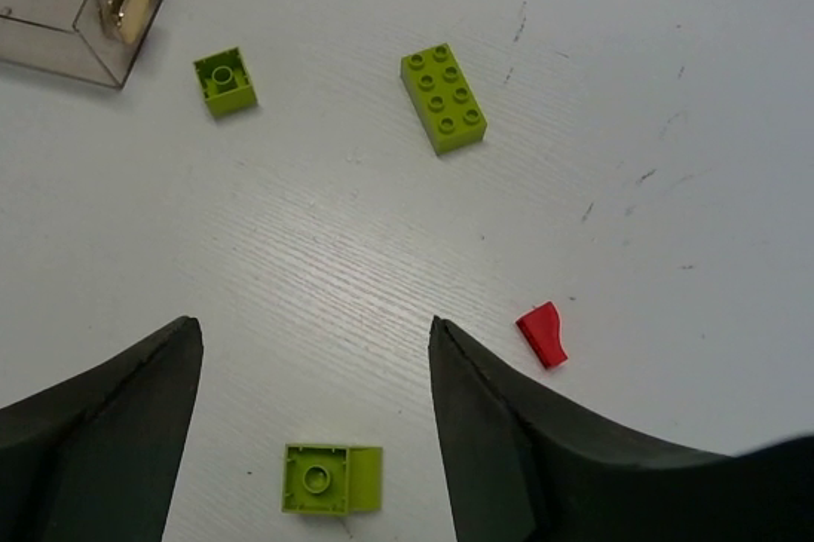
Query: I want to know how far the small lime lego at (x=226, y=80) is from the camera.
A) 10.4 cm
B) 36.9 cm
C) 5.6 cm
D) 19.6 cm
Result: B
Query: Jaw opening for the lime long lego at (x=443, y=97)?
A) 1.7 cm
B) 3.4 cm
Result: B
Query: Estimate how far from the lens the lime square lego at (x=333, y=478) is.
A) 28.4 cm
B) 60.5 cm
Result: A
Query: So how long's the lime long lego at (x=443, y=97)?
A) 14.8 cm
B) 6.8 cm
Result: B
